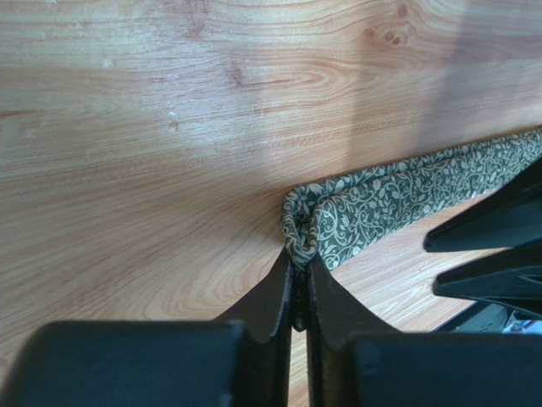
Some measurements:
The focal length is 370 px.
In this picture, how far from the camera is pixel (29, 355)? Give it in centimeters. Just the number.
=> 3.5
Estimate the true distance between pixel (468, 184) and pixel (29, 355). Give it in centimeters. Just the number.
=> 23.7
how far between pixel (427, 39) and pixel (425, 92)
Give it in centimeters. Just the number.
=> 2.6
Distance from camera to pixel (468, 184) minus distance to pixel (427, 39): what is it? Give it in centimeters. Just the number.
=> 5.9
Which would the camera see as farther away: pixel (425, 92) or pixel (495, 187)?
=> pixel (495, 187)
